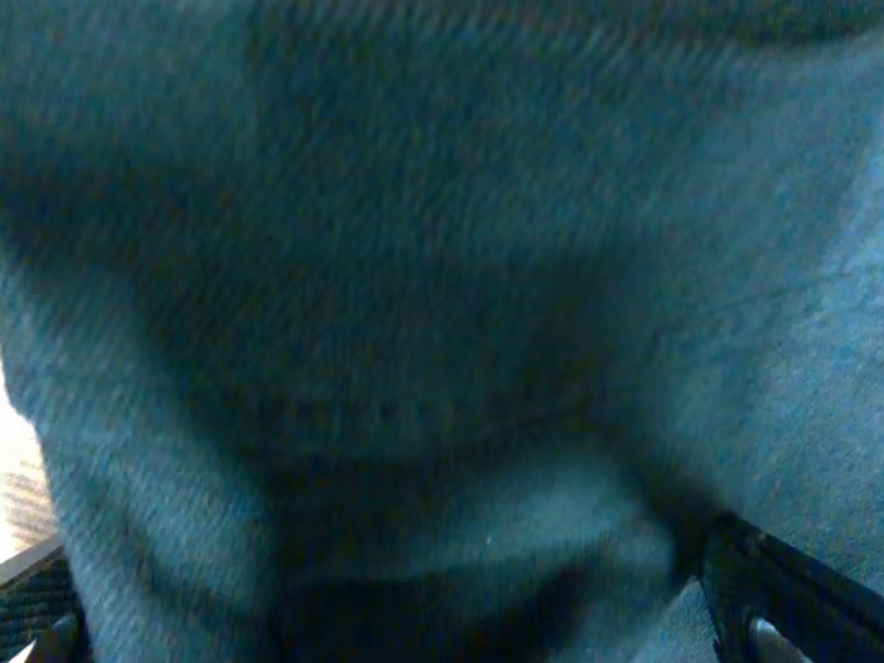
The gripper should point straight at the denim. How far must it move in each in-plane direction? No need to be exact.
1 cm to the right; 4 cm up
